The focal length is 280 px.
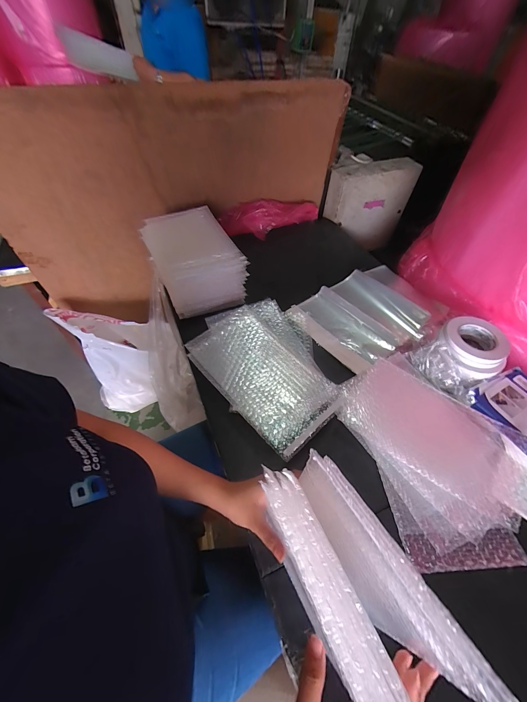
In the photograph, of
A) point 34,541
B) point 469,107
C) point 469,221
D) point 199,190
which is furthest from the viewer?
point 469,107

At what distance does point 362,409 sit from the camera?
0.543 meters

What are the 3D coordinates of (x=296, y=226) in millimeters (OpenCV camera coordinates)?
(124, -459, 1017)

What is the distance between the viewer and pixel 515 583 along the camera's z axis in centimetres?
44.0

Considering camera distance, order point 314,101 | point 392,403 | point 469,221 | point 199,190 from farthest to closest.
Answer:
point 199,190 > point 314,101 > point 469,221 > point 392,403

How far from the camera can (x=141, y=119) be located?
682 millimetres

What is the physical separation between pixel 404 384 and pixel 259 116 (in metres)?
0.820

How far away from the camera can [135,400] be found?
1.225m

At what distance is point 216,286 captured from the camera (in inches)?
27.48

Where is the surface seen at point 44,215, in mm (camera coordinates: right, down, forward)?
(-646, -402, 814)

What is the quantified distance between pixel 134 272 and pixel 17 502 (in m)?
0.978

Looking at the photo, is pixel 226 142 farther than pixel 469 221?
Yes

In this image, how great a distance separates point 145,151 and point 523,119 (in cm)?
87.0

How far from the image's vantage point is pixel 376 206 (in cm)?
108.1

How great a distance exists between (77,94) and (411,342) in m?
0.961

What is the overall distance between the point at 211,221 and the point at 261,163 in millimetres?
340

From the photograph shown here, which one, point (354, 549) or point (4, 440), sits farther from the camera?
point (354, 549)

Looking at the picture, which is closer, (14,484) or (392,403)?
(14,484)

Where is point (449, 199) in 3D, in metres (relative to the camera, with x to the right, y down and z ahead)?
(0.512, -0.418, 0.760)

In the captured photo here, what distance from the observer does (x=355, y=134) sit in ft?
3.575

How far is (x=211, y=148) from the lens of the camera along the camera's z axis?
2.772 ft

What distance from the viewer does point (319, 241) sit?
0.948 meters

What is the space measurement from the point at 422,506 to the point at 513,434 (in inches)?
9.27
